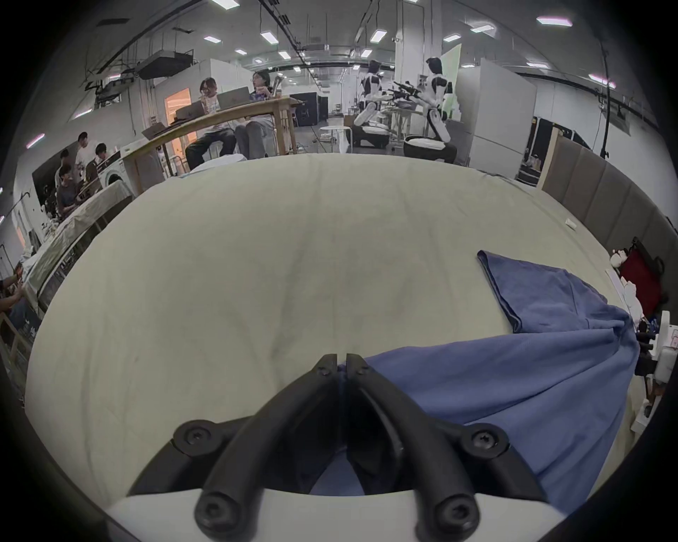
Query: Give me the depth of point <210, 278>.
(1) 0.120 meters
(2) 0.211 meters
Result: (2)
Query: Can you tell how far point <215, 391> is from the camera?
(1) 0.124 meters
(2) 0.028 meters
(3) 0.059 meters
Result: (1)
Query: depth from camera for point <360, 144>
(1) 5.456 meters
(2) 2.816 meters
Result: (2)
